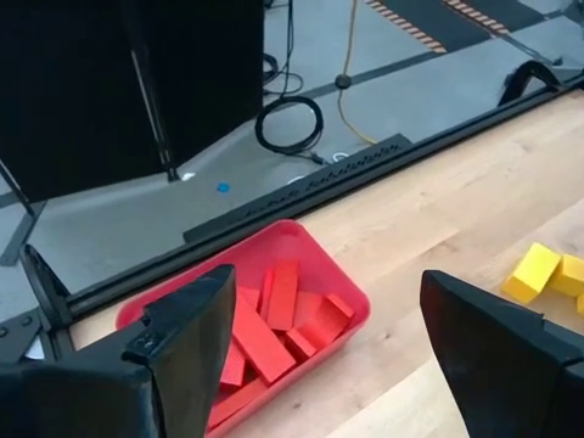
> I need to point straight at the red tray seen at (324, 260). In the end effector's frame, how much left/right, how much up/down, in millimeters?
right 15 mm; down 102 mm
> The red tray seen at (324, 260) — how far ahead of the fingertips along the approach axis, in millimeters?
234 mm
